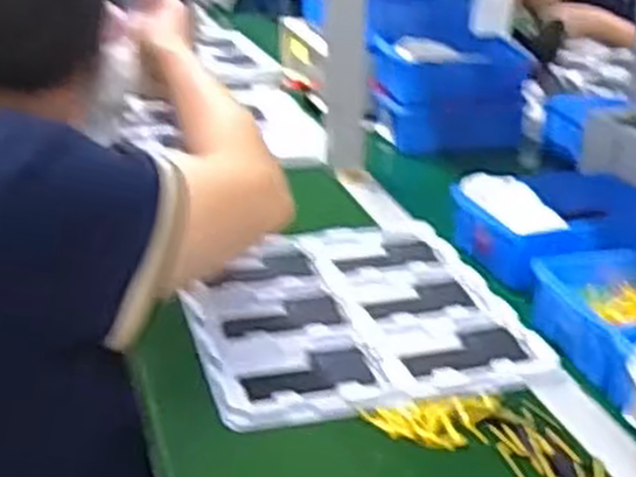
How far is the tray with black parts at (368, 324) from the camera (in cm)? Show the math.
Endpoints: (212, 401), (551, 348)
True span ≈ 31.8 cm
Span in the image = sqrt((551 - 212)^2 + (401 - 348)^2) = 343 px
Focal length ≈ 930 px
Depth = focal length * true span / span in the image = 930 * 31.8 / 343 = 86.2 cm
